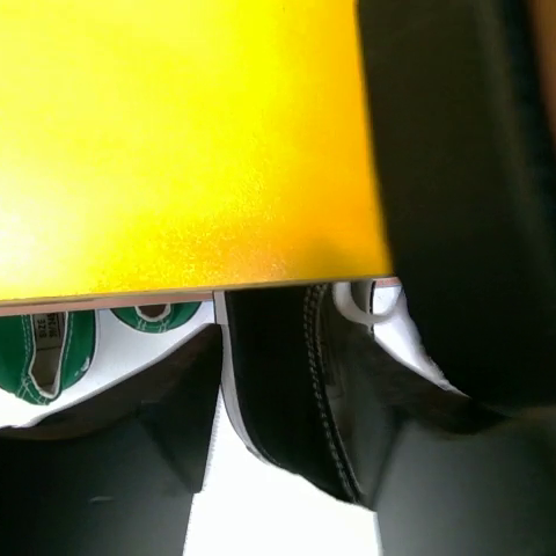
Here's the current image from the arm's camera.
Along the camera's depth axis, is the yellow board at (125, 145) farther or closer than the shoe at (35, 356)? closer
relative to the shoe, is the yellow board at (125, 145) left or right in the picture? right
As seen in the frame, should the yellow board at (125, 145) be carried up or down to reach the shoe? down
